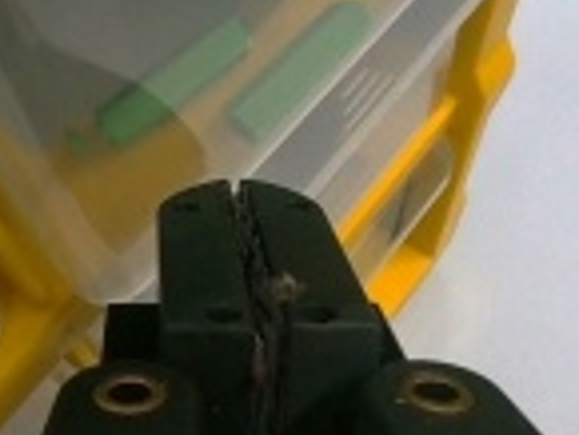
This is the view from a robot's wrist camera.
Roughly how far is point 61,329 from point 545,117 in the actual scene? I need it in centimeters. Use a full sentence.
In the real scene, point 61,329 and point 545,117 are separated by 29.9 cm, point to point.
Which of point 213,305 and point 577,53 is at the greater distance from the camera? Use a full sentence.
In this photo, of point 213,305 and point 577,53, the more distant one is point 577,53.
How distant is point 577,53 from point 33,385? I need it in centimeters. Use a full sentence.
The real-world distance between point 33,385 and point 577,53 is approximately 33.3 cm.
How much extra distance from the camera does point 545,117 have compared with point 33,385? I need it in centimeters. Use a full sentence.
Depth-wise, point 545,117 exceeds point 33,385 by 26.9 cm.
